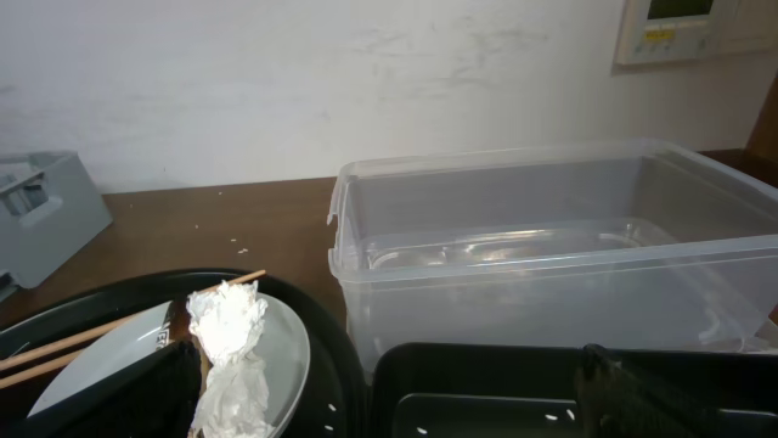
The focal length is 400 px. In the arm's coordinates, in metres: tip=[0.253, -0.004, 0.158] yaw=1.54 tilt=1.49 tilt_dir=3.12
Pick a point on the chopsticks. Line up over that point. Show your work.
Chopsticks: pixel (66, 342)
Going straight down, the gripper lands: below the image
Offset right in the image ~ -0.283 m
Offset up in the image ~ 0.168 m
Image right, in the arm's axes = (cos(yaw), sin(yaw)) = (cos(1.54), sin(1.54)) = (0.031, 1.000)
Image up, in the arm's axes = (-sin(yaw), cos(yaw)) = (-1.000, 0.031)
Move = offset right * image right + offset up * image up = -0.283 * (0.031, 1.000) + 0.168 * (-1.000, 0.031) = (-0.177, -0.278) m
Target = tip + move = (0.253, -0.004) + (-0.177, -0.278) = (0.076, -0.282) m
Distance to move = sqrt((-0.177)**2 + (-0.278)**2) = 0.330 m
Lined up to begin with (within 0.02 m)? 0.330 >= 0.02, so no
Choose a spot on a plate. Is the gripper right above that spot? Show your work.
Plate: pixel (287, 353)
Going straight down, the gripper lands: below the image
Offset right in the image ~ -0.091 m
Offset up in the image ~ 0.152 m
Image right, in the arm's axes = (cos(yaw), sin(yaw)) = (cos(1.54), sin(1.54)) = (0.031, 1.000)
Image up, in the arm's axes = (-sin(yaw), cos(yaw)) = (-1.000, 0.031)
Move = offset right * image right + offset up * image up = -0.091 * (0.031, 1.000) + 0.152 * (-1.000, 0.031) = (-0.155, -0.086) m
Target = tip + move = (0.253, -0.004) + (-0.155, -0.086) = (0.098, -0.090) m
Distance to move = sqrt((-0.155)**2 + (-0.086)**2) = 0.177 m
Lined up (within 0.02 m)? 0.177 >= 0.02, so no
